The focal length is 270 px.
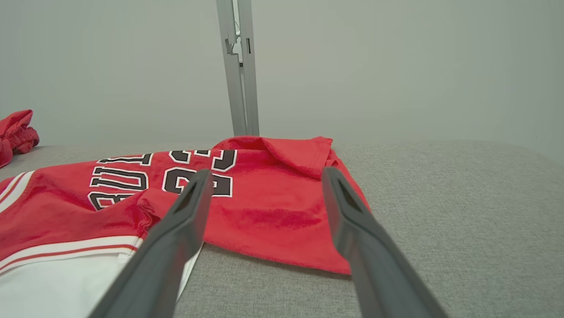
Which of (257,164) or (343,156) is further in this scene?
(343,156)

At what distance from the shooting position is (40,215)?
0.244m

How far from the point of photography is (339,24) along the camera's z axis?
63.5 cm

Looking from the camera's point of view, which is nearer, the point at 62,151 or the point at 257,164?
the point at 257,164

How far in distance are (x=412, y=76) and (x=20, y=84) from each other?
1.093 meters

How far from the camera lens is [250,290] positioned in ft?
0.718

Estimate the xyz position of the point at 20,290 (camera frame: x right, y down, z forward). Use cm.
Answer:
(-22.4, 11.3, 20.8)

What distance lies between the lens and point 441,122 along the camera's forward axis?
0.742m

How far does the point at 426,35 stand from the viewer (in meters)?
0.642

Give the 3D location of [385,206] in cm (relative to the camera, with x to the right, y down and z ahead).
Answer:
(11.1, 5.1, 30.8)

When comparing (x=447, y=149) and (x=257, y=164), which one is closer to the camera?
(x=257, y=164)

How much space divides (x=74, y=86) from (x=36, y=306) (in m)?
0.733

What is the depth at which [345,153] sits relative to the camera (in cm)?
41.8

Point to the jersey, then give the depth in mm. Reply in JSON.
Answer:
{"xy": [262, 216], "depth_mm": 272}

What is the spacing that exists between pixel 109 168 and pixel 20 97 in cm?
77.4

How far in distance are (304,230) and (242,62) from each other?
1.767ft

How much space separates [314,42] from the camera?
0.655 meters

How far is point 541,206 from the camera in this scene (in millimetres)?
313
